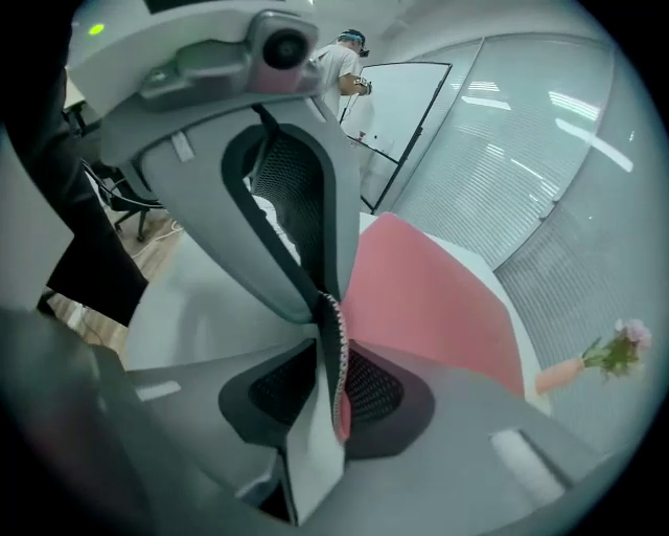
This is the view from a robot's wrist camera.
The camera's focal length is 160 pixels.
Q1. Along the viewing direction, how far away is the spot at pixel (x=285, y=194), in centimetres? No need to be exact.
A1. 11 centimetres

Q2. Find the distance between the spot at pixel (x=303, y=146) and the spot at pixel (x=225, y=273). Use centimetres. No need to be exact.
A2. 13 centimetres

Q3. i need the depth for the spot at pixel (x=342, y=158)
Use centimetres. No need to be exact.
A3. 9 centimetres

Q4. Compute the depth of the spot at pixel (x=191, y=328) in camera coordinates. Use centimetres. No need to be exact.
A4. 9 centimetres

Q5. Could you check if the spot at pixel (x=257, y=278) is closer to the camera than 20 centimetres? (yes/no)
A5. Yes

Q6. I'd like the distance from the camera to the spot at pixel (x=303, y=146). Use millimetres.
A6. 77 millimetres

